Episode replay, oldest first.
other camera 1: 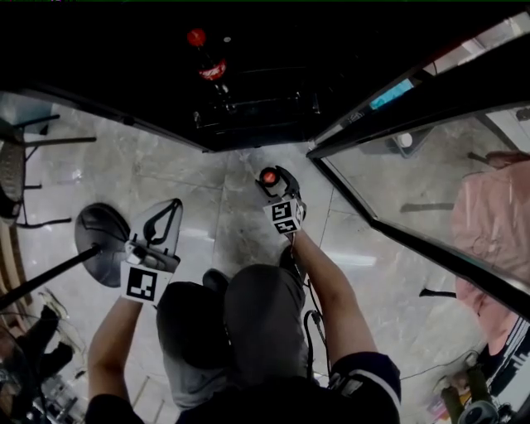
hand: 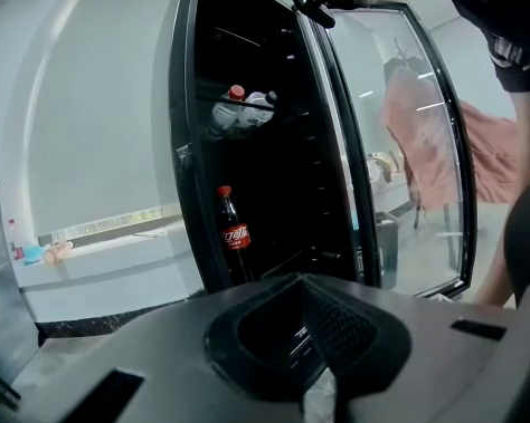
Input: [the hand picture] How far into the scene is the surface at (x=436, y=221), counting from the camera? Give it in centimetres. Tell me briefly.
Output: Roughly 45.1 centimetres.
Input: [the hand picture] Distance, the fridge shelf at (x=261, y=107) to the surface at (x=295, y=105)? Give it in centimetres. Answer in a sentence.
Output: It's about 12.0 centimetres.
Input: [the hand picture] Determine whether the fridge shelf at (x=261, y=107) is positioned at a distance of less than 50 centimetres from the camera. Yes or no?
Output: Yes
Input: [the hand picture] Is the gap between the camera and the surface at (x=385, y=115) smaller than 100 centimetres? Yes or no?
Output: Yes
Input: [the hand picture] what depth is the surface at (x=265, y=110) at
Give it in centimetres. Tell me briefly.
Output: Maybe 40.3 centimetres.
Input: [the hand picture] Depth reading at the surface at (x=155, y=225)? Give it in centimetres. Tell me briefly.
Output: Looks like 96.7 centimetres.
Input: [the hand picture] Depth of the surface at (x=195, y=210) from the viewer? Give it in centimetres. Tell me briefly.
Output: Looks like 20.9 centimetres.
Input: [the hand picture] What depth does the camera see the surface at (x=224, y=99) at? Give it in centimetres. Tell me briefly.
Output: About 30.4 centimetres.
